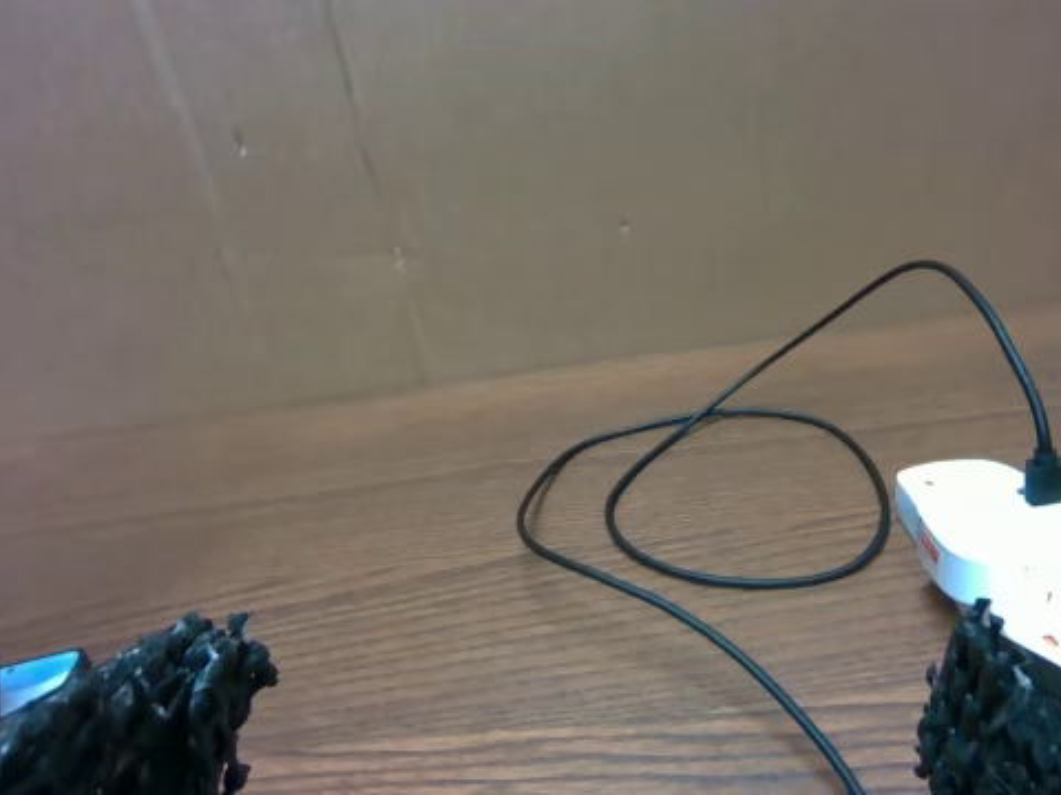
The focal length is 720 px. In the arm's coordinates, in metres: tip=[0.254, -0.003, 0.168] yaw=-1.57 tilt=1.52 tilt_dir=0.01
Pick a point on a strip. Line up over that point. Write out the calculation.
Strip: pixel (1044, 550)
Going straight down, the gripper lands: below the image
Error right in the image: about 0.157 m
Error up in the image: about 0.155 m
Image right, in the arm's axes = (cos(yaw), sin(yaw)) = (cos(-1.57), sin(-1.57)) = (0.001, -1.000)
Image up, in the arm's axes = (-sin(yaw), cos(yaw)) = (1.000, 0.001)
Move = error right * image right + error up * image up = 0.157 * (0.001, -1.000) + 0.155 * (1.000, 0.001) = (0.155, -0.157) m
Goal = tip + move = (0.254, -0.003) + (0.155, -0.157) = (0.409, -0.160) m
Distance to move = sqrt(0.155^2 + (-0.157)^2) = 0.221 m
Lined up before moving (within 0.02 m)? 0.221 >= 0.02, so no
